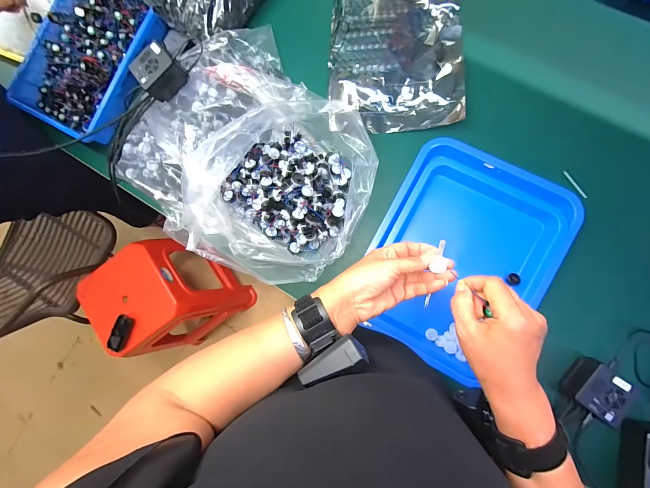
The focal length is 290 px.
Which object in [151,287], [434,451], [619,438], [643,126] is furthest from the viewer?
[151,287]

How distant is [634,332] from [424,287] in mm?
461

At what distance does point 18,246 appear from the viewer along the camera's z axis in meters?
1.167

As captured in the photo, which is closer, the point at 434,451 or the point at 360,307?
the point at 434,451

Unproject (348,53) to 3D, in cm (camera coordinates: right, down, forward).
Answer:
(4.7, -38.4, 59.4)

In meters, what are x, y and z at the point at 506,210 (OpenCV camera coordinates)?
(0.342, -0.062, 0.553)

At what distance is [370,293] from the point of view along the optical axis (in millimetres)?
323

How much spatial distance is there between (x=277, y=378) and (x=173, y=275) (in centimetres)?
81.9

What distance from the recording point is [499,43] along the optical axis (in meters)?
0.699

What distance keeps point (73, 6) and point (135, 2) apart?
0.503 feet

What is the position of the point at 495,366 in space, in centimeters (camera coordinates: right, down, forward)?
(16.5, 11.9, 28.5)

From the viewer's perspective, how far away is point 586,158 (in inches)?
23.04

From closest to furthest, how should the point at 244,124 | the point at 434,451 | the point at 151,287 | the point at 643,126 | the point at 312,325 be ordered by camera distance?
the point at 434,451, the point at 312,325, the point at 244,124, the point at 643,126, the point at 151,287

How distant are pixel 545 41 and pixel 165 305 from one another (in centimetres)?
120.6

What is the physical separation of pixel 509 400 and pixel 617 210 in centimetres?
52.7

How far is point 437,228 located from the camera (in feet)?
1.901

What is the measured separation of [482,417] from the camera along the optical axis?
325 millimetres

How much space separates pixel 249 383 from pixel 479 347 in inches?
9.03

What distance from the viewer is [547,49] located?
0.653 metres

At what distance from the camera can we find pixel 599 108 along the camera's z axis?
2.158ft

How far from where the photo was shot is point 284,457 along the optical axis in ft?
0.611

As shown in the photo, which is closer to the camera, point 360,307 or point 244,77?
point 360,307

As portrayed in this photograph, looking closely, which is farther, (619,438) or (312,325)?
(619,438)
